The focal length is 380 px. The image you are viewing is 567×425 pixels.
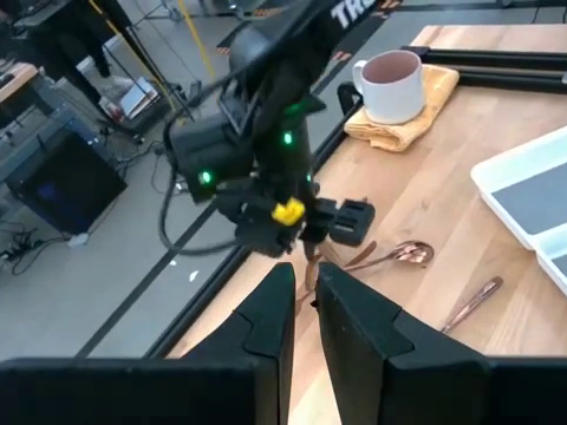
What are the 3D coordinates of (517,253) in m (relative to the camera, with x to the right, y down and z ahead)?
(0.283, 0.049, 0.471)

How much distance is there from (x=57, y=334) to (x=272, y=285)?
228.9 centimetres

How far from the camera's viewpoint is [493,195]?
52.7 centimetres

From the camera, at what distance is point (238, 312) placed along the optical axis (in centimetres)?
7.3

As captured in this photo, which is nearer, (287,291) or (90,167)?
(287,291)

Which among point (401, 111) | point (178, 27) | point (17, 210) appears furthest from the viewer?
point (178, 27)

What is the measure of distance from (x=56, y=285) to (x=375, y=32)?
2580mm

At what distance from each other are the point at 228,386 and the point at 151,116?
10.432ft

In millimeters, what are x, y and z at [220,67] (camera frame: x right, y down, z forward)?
(-521, -1184, 3113)

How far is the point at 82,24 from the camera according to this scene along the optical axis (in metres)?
2.496

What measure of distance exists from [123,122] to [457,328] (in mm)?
3011

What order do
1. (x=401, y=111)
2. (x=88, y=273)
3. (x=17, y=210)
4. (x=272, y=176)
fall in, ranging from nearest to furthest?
(x=272, y=176) < (x=401, y=111) < (x=88, y=273) < (x=17, y=210)

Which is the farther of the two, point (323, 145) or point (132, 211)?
point (132, 211)

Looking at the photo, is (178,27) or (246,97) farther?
(178,27)

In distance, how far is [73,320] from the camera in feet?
6.441

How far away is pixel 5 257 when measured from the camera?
2.575 metres

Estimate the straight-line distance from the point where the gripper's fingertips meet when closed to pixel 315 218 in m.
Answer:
0.319

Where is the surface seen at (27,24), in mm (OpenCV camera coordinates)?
(-1566, -1154, 2255)

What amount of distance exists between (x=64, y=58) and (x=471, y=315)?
116.14 inches

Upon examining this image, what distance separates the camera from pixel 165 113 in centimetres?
294.3

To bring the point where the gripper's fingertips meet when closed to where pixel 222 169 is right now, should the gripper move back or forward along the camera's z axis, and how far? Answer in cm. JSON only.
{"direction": "forward", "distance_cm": 23.9}

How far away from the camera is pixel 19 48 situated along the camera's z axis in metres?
2.363

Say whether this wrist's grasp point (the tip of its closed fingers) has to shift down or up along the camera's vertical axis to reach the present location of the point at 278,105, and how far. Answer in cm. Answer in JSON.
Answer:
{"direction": "up", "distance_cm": 11.0}

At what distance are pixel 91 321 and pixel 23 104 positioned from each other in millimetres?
1422

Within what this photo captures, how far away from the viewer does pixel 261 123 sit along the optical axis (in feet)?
1.076

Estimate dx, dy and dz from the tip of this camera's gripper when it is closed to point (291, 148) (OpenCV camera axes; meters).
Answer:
(0.002, -0.080, 0.249)

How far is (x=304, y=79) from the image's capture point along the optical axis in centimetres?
32.5
